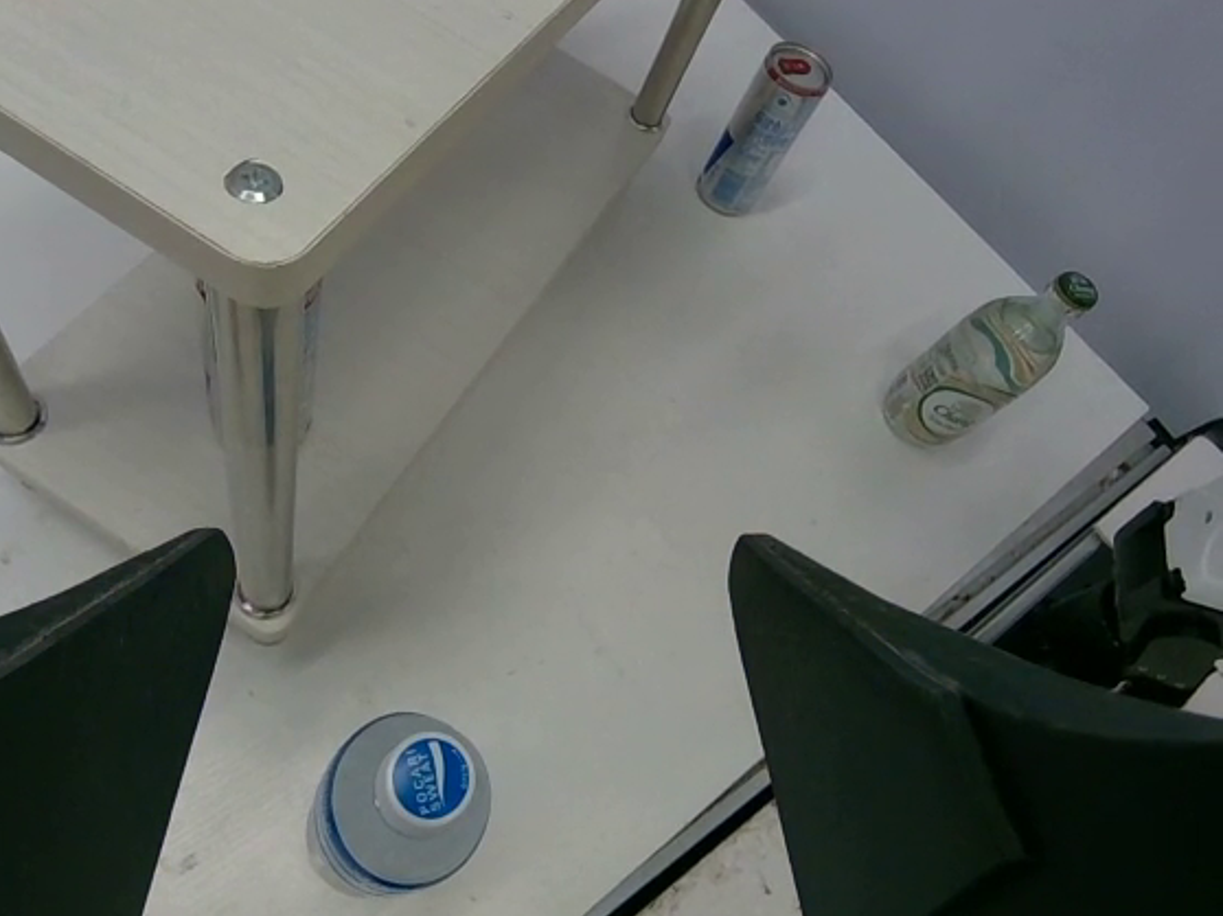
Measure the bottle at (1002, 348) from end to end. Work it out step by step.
Real span ≈ 16.5 cm
Edge pixels: (893, 431), (1091, 282)
Span in the image = sqrt((1091 - 893)^2 + (431 - 282)^2) = 248 px
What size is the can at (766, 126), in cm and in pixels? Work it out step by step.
Real span ≈ 13.7 cm
Edge pixels: (717, 212), (810, 50)
Span in the image = sqrt((810 - 717)^2 + (212 - 50)^2) = 187 px
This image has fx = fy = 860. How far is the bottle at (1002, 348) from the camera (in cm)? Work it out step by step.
Depth = focal length * real span / span in the image = 860 * 16.5 / 248 = 57.2 cm
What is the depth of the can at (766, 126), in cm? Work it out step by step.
Depth = focal length * real span / span in the image = 860 * 13.7 / 187 = 63.0 cm
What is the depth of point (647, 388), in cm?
61.6
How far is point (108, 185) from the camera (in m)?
0.175
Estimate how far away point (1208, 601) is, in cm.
45.4
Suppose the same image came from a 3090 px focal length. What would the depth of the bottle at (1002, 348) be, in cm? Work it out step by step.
Depth = focal length * real span / span in the image = 3090 * 16.5 / 248 = 205.6 cm
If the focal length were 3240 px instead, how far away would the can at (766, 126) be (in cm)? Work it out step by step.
Depth = focal length * real span / span in the image = 3240 * 13.7 / 187 = 237.4 cm
